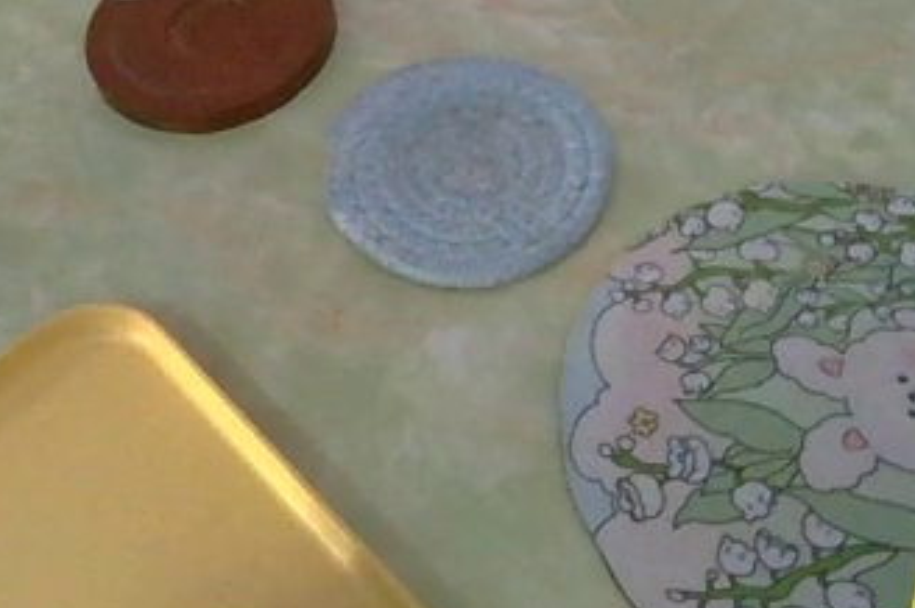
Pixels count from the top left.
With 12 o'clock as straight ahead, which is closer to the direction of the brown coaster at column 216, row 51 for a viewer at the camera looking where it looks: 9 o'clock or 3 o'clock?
9 o'clock

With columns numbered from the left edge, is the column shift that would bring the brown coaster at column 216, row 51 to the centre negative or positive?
Positive

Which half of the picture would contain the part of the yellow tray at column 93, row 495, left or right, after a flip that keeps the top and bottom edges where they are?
Right

